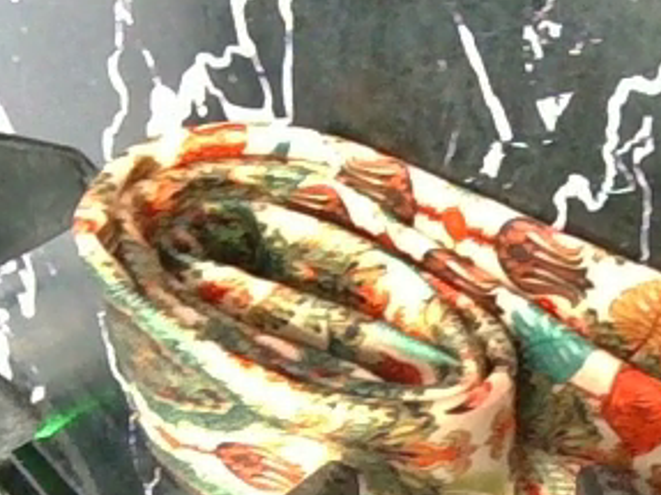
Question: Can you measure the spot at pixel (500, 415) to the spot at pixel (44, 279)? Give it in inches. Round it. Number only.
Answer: 8

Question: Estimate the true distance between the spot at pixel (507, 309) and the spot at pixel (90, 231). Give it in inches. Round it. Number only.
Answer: 3

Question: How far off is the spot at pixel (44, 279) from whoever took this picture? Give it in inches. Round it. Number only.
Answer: 13

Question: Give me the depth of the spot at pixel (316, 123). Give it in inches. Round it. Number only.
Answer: 7

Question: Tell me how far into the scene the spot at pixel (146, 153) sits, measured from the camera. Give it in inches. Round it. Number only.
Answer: 7

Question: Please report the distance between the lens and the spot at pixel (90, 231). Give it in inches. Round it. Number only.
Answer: 7

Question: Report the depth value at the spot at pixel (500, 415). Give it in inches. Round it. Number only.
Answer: 6

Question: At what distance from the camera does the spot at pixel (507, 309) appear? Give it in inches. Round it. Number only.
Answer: 6

